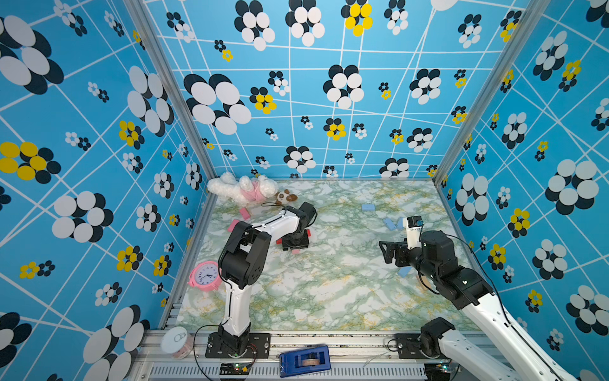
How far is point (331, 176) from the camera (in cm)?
126.7
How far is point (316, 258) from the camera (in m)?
0.952
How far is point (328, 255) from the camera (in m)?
0.961
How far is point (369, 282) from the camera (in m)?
0.886
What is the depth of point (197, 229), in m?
1.100
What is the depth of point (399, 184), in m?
1.208
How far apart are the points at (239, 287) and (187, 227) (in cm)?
62.6
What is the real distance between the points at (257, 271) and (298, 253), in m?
0.425
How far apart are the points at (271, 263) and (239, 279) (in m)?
0.409
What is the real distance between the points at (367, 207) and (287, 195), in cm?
38.6
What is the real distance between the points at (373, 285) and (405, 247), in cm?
29.6
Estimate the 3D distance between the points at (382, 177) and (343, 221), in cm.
38.4
